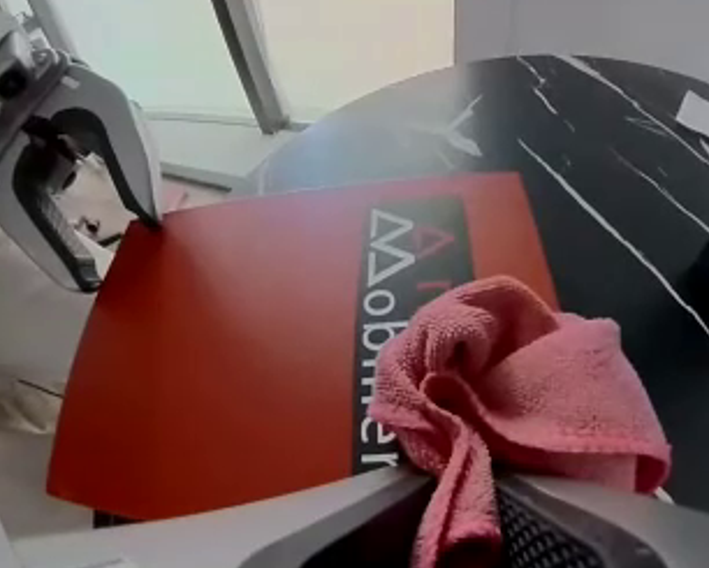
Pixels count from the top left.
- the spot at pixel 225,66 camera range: 141 cm
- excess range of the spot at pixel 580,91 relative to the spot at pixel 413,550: 20 cm
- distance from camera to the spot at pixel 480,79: 31 cm
